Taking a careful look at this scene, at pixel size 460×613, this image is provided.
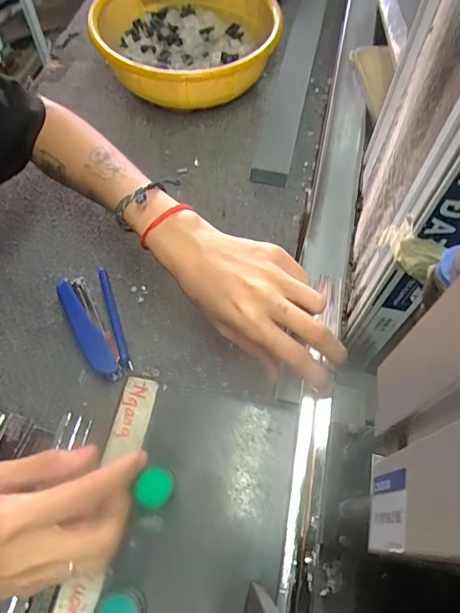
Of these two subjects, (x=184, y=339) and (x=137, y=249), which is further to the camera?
(x=137, y=249)

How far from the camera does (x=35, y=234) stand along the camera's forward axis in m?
0.468

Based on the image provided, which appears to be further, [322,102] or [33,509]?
[322,102]

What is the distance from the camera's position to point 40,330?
41.9 centimetres

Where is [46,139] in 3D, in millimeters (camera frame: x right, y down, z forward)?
(-151, -137, 360)

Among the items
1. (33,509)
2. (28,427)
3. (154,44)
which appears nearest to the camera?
(33,509)

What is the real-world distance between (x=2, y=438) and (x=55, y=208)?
246 millimetres

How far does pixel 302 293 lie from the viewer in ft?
0.933

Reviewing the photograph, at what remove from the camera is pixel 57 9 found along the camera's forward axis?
1.085m

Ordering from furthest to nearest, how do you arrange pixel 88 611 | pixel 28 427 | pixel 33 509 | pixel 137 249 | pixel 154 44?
pixel 154 44
pixel 137 249
pixel 28 427
pixel 88 611
pixel 33 509

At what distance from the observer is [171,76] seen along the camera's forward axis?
0.448m

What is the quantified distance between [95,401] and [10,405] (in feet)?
0.246

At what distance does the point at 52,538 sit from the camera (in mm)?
226

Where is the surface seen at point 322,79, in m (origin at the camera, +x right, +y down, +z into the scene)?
(0.129, -0.315, 0.596)

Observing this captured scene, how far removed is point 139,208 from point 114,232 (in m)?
0.159

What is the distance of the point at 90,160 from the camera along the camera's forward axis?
0.345 metres

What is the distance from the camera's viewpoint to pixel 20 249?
18.14 inches

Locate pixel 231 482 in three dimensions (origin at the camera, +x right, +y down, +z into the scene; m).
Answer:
(0.001, 0.116, 0.287)

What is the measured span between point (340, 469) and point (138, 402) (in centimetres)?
16.4

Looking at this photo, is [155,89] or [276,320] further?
[155,89]

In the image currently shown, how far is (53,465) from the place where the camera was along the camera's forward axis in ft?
0.827

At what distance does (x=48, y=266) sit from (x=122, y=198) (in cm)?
16.4

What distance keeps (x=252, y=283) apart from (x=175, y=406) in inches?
4.13
